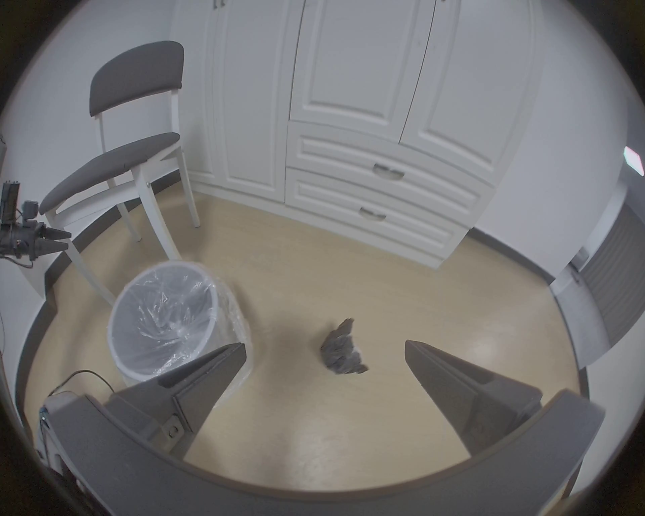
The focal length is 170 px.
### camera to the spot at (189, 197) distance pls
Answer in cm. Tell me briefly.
The depth of the spot at (189, 197) is 60.4 cm.

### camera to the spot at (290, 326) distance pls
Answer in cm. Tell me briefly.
The depth of the spot at (290, 326) is 48.6 cm.

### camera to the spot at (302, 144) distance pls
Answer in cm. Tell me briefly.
The depth of the spot at (302, 144) is 58.3 cm.

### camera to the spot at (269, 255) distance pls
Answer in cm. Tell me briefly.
The depth of the spot at (269, 255) is 66.7 cm.

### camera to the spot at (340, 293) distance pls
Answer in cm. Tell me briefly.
The depth of the spot at (340, 293) is 59.5 cm.

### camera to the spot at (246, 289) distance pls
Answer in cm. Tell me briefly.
The depth of the spot at (246, 289) is 54.7 cm.

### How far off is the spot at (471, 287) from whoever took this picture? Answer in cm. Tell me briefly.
In this image, the depth of the spot at (471, 287) is roughly 71.5 cm.

